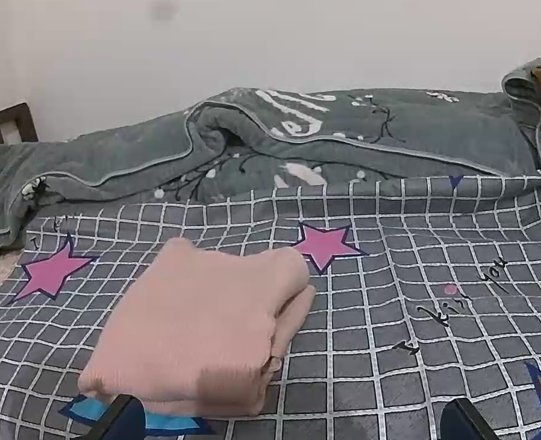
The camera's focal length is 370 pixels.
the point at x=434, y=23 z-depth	0.804 m
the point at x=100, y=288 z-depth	0.515 m
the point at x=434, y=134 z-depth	0.620 m
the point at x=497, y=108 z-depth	0.716 m
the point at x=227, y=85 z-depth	1.003 m
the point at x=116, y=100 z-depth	1.079 m
